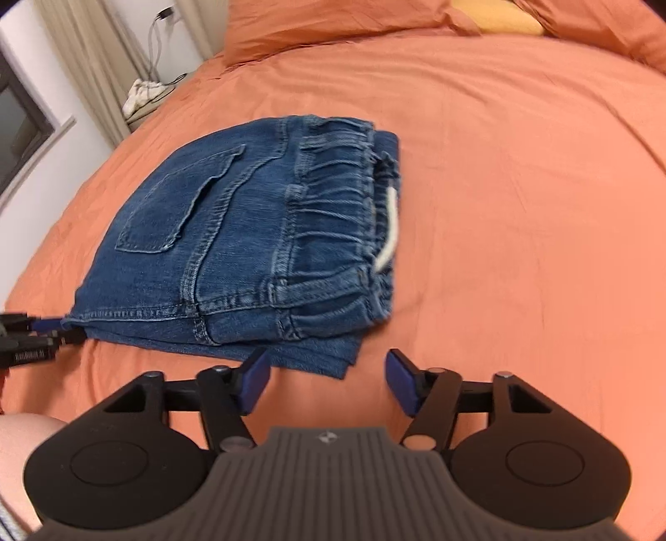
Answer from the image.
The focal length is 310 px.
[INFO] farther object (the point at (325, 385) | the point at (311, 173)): The point at (311, 173).
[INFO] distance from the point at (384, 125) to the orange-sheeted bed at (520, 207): 7.6 in.
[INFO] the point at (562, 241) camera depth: 7.9 in.
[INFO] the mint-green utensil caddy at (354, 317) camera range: Not visible.
